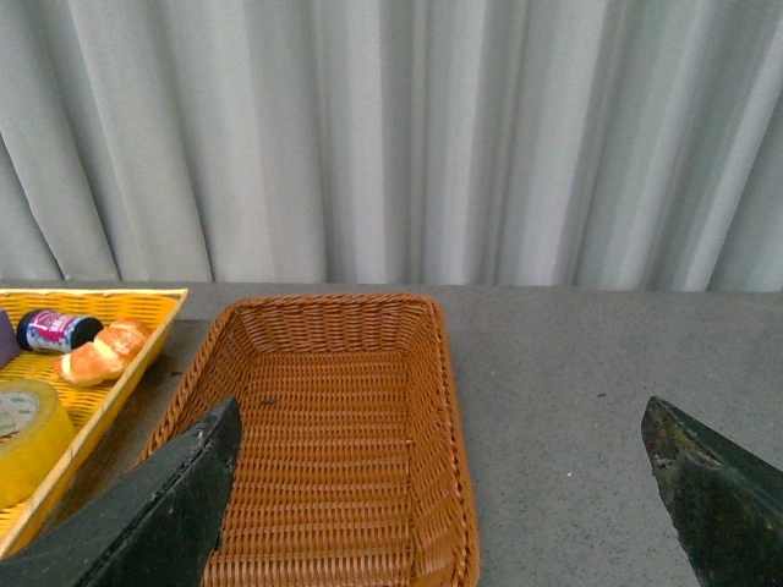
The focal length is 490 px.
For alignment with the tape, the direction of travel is left.
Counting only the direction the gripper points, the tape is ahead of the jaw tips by 0.204 m.
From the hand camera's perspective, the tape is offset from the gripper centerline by 0.212 m down.
